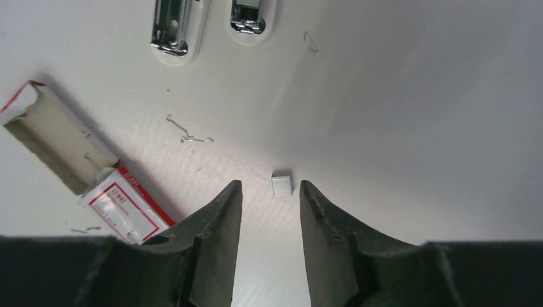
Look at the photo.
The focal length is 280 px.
Which one is closer up, point (81, 103) or point (458, 13)?

point (458, 13)

Please tell me the depth of point (375, 194) as seen from the camera. Measure in inches. Roughly is fine.

7

Would you say point (208, 224) is behind point (181, 57), depth-wise, from the camera's view? True or false?

false

What distance is point (260, 265) from the camera at, in inches? Roughly is fine.

8

What's the distance from my viewpoint to point (122, 91), in inches? Roughly is fine.

7

Measure point (81, 103) to point (208, 224), straight line. Measure in inches. Roughly is fine.

6

